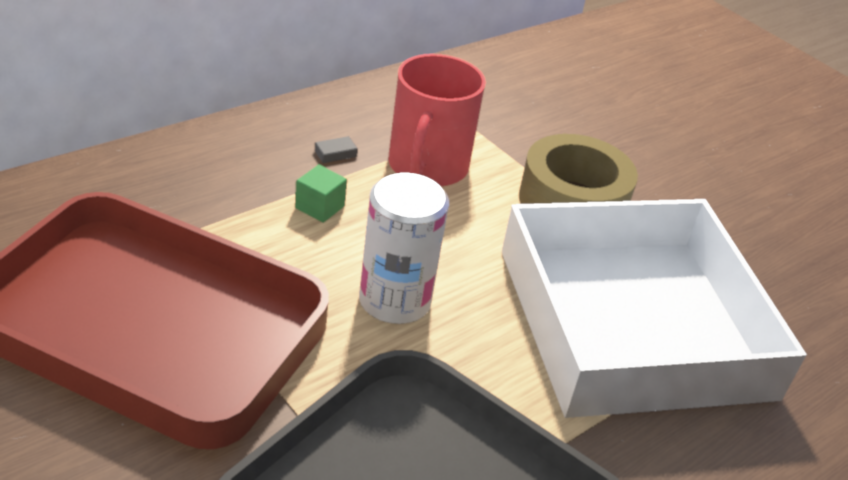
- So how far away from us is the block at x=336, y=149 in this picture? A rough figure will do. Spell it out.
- One hundred four centimetres
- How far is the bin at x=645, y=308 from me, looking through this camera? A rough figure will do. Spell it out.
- Ninety-two centimetres
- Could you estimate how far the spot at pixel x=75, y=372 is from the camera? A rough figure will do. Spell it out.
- Seventy-five centimetres
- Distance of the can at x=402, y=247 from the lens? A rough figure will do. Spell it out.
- Eighty centimetres
